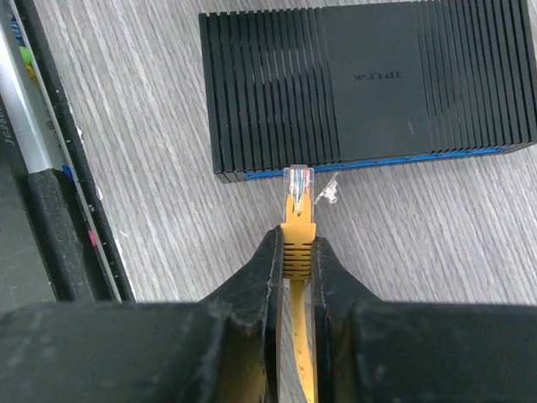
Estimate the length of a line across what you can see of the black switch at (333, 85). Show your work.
Real size ≈ 13.7 cm
Edge pixels: (206, 99), (535, 65)
Size in the image = √((535 − 206)² + (99 − 65)²) = 331 px
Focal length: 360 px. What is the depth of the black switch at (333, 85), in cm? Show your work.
Distance = focal length × real size ÷ size in the image = 360 × 13.7 ÷ 331 = 14.9 cm
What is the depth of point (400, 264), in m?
0.171
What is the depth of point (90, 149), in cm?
16.3
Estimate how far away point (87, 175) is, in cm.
17.5
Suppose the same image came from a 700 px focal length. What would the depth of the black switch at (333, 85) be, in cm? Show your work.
Distance = focal length × real size ÷ size in the image = 700 × 13.7 ÷ 331 = 29.0 cm
